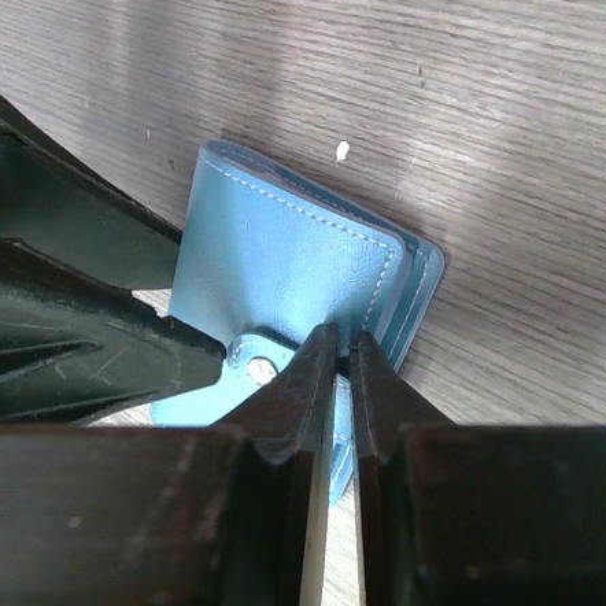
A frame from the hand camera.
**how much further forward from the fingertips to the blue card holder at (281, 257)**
For the fingertips to be even with the blue card holder at (281, 257), the arm must advance 1.8 centimeters.

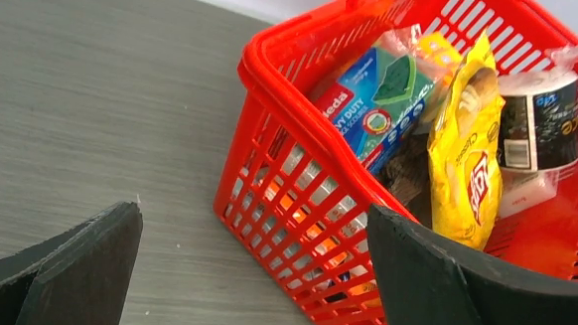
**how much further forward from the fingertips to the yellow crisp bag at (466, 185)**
For the fingertips to be even with the yellow crisp bag at (466, 185), the arm must advance 16.2 centimeters.

